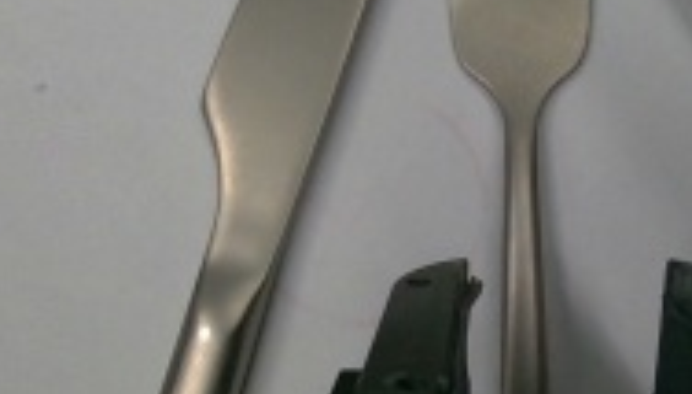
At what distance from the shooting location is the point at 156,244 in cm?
13.8

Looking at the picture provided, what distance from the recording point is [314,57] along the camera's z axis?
139 mm

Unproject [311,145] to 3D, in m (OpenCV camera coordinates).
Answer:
(-0.005, -0.008, 0.136)

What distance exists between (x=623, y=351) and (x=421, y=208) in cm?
4.0

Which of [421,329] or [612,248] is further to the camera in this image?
[612,248]

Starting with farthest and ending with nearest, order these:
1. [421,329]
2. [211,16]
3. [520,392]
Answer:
[211,16], [520,392], [421,329]

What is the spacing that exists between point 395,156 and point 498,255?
0.077 feet

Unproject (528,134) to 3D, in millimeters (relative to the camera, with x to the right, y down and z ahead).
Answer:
(30, -10, 129)

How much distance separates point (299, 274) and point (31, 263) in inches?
1.77

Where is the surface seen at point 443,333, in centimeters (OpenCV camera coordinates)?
(1.0, 1.4, 8.0)

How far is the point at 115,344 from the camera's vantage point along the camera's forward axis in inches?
5.35

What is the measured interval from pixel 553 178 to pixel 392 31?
0.037m

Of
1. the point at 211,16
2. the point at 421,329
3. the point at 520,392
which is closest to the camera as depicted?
the point at 421,329

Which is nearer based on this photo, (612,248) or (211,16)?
(612,248)

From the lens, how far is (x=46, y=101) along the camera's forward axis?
5.80 inches

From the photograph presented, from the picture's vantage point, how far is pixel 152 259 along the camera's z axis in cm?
13.8

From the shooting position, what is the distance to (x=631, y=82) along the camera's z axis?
12.8cm

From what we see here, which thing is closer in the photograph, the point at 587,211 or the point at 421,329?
the point at 421,329

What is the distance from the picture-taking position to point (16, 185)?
0.476 ft

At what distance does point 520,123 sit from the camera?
0.129 meters

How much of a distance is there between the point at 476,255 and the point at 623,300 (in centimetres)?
2.5

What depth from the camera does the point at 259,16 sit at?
0.143 meters
